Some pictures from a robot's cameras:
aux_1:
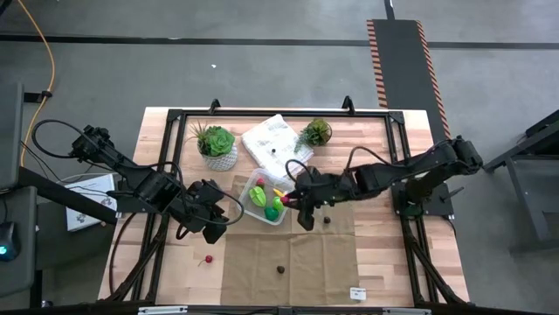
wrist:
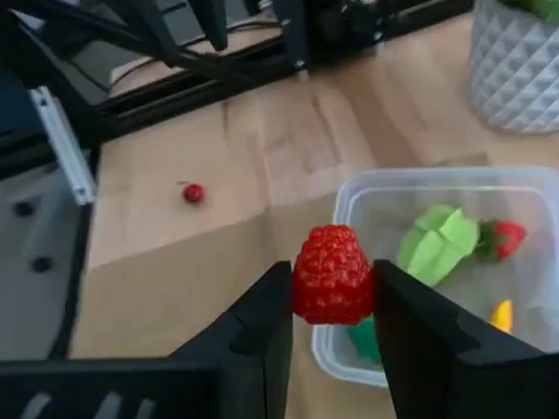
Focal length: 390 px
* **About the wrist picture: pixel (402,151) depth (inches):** 16.4
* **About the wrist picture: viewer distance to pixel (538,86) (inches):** 13.0
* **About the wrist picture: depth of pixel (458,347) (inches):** 2.4
